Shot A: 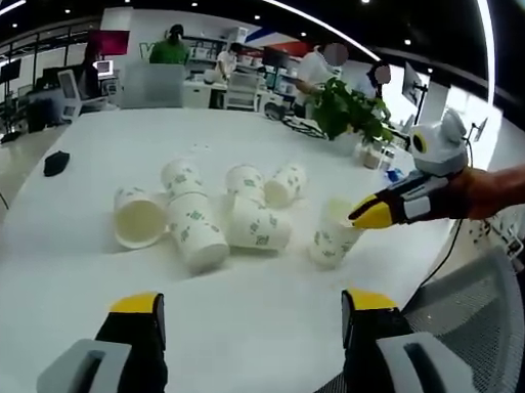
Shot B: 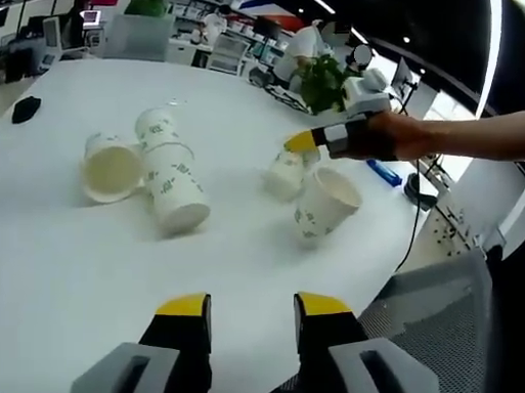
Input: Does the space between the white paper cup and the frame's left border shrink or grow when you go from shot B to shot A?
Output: Shrink
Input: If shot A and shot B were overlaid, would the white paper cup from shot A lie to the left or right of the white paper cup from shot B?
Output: Left
